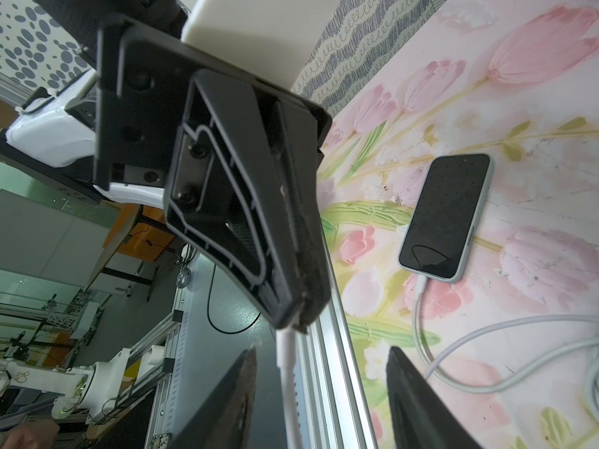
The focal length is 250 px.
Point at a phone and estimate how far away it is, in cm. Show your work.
Location: (447, 212)
Edges: (427, 275), (463, 154)
Size in pixels = √((463 - 427)² + (275 - 154)²) = 126 px
Physical size ≈ 14.8 cm
Depth = focal length · physical size / size in pixels = 250 · 14.8 / 126 = 29.4 cm
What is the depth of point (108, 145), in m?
0.10
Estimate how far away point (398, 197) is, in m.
0.37
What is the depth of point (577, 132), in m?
0.25
